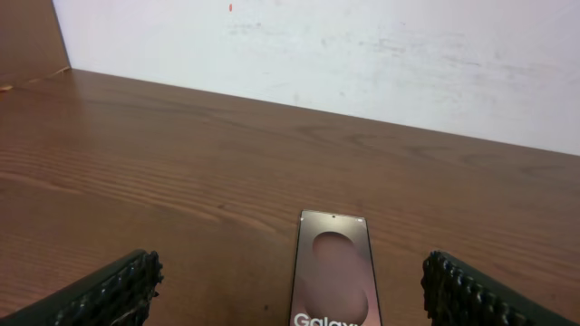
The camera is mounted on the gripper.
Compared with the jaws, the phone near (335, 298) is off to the right.
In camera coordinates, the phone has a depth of 25.1cm.
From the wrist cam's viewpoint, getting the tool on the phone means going down.
